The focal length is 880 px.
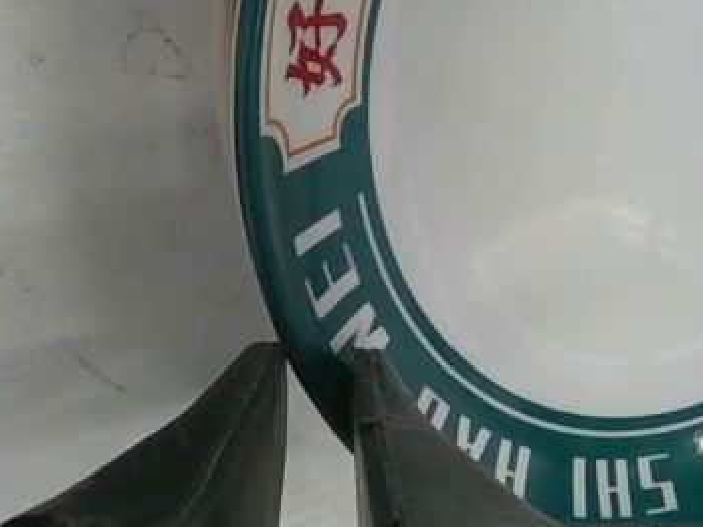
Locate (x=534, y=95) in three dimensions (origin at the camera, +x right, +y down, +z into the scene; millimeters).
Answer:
(36, -33, 173)

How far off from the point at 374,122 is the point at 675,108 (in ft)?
0.240

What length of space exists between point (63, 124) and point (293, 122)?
1.84 inches

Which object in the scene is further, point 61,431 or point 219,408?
point 61,431

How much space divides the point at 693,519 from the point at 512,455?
5.1cm

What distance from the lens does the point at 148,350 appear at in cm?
17.5

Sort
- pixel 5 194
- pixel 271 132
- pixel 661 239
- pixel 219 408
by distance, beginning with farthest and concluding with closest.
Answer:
pixel 661 239
pixel 5 194
pixel 271 132
pixel 219 408

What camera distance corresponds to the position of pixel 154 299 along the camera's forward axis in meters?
0.172

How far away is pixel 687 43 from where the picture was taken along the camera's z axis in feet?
0.591

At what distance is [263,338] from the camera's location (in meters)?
0.183

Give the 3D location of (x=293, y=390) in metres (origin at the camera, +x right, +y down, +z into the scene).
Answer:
(-0.012, 0.027, 0.188)

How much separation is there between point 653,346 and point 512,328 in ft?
0.124

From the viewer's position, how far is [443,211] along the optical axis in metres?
0.170

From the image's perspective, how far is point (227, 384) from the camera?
0.121m

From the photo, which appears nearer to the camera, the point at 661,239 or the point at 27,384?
the point at 27,384

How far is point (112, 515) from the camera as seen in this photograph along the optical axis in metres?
0.076

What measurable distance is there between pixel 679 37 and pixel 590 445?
0.088m

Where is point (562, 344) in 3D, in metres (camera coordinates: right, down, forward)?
(0.046, 0.017, 0.189)

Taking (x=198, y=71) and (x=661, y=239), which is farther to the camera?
(x=661, y=239)

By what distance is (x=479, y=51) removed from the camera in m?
0.164

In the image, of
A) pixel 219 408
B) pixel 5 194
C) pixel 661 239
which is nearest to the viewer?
pixel 219 408

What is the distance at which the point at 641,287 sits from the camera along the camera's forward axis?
195 mm
